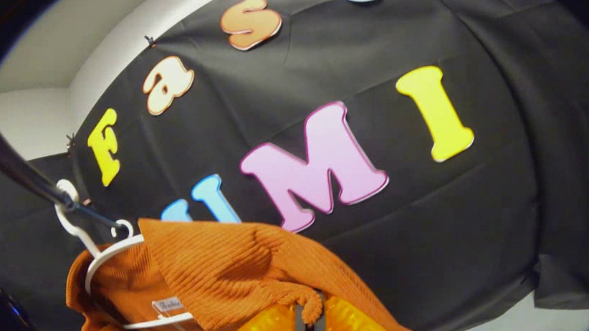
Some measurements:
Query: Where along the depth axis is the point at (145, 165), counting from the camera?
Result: 0.755 m.
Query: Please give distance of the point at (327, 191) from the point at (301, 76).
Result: 0.383 m.
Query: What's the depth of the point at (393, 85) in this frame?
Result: 0.563 m.
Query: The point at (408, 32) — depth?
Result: 0.543 m.
